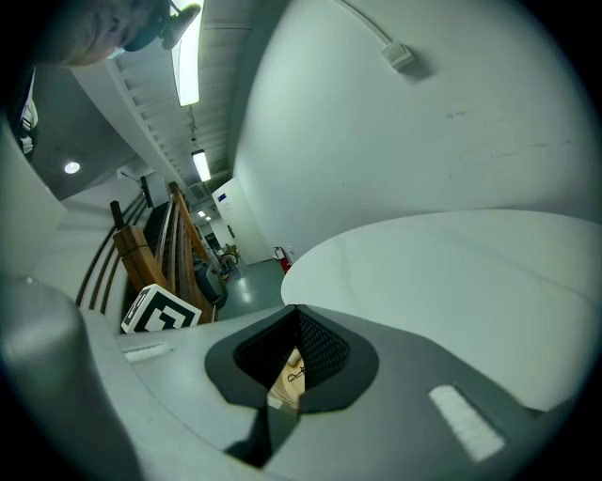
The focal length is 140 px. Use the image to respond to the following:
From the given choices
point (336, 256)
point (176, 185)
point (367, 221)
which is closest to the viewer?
point (336, 256)

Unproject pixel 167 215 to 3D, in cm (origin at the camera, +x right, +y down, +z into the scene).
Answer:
(-166.2, -27.7, 141.6)

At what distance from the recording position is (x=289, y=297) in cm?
35.0

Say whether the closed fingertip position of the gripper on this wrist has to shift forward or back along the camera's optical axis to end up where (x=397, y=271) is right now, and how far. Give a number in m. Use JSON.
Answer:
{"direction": "forward", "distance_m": 0.162}

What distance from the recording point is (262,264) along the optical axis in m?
3.15

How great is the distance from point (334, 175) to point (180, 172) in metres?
3.19

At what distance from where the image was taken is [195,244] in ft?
7.84

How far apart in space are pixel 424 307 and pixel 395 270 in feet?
0.40

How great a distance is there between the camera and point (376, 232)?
0.50 m

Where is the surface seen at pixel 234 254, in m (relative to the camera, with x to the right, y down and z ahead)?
(-1.820, 0.475, 3.814)

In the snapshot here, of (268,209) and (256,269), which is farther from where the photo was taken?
(256,269)

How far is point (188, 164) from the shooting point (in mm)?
2208

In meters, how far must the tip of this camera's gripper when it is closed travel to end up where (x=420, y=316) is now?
0.20

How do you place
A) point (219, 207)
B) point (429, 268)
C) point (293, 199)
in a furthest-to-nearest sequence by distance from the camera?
point (219, 207), point (293, 199), point (429, 268)

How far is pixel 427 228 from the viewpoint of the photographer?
35.2cm

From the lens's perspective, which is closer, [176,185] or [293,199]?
[293,199]

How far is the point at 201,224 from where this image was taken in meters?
4.10

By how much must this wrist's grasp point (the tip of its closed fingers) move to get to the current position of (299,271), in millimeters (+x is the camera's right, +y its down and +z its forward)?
(9, 62, 357)

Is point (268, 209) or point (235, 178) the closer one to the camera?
point (268, 209)

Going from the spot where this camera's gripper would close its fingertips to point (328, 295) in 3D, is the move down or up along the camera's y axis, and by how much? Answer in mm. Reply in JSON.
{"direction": "down", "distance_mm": 77}

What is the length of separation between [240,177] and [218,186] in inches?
64.38

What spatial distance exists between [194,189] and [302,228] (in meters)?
3.40

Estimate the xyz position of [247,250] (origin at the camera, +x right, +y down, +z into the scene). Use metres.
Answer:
(-1.229, 0.313, 3.301)

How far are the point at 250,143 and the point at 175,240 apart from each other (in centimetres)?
145.1

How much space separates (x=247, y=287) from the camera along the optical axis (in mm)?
2356

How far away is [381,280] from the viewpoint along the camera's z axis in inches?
10.64

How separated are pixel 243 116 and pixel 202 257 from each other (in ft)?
8.13
